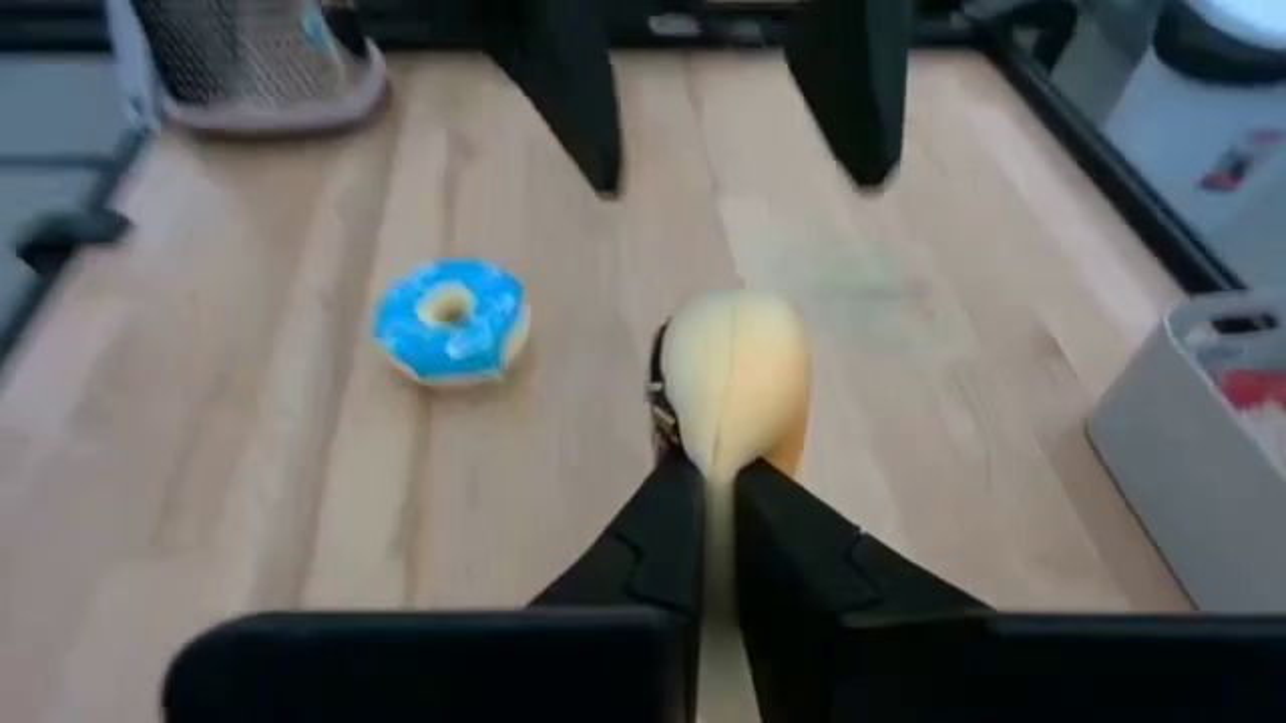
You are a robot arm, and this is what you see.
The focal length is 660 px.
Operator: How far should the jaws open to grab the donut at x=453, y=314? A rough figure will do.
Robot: It measures about 81 mm.
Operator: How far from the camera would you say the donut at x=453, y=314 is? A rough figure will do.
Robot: Around 356 mm.
